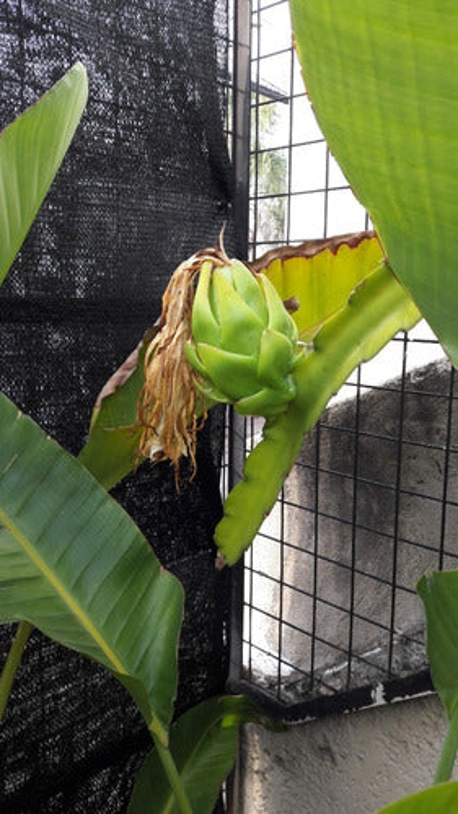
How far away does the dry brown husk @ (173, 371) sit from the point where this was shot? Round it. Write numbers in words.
Twenty-five inches.
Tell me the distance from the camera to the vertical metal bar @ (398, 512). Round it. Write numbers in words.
Forty inches.
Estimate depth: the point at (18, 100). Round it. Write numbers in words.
Thirty-four inches.
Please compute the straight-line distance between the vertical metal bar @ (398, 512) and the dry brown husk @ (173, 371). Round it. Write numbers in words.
Eighteen inches.
